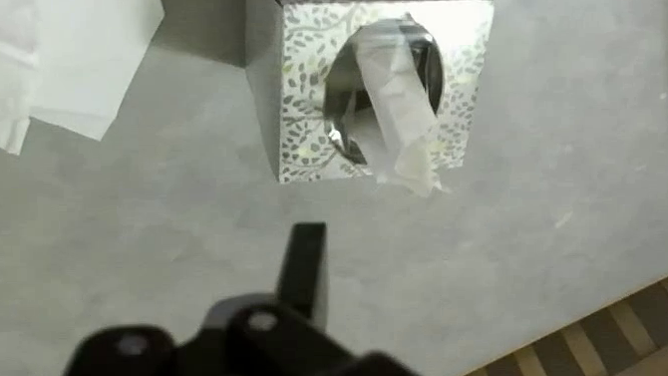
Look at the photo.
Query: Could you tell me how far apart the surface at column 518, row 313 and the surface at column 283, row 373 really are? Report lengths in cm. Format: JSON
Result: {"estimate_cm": 70.3}
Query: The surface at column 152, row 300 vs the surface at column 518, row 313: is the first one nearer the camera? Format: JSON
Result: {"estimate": true}
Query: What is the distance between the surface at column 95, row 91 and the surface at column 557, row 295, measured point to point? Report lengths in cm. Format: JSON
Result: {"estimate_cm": 50.8}
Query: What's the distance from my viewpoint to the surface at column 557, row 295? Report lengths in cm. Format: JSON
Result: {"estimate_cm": 76.2}
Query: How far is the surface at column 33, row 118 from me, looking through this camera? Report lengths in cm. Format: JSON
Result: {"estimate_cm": 50.3}
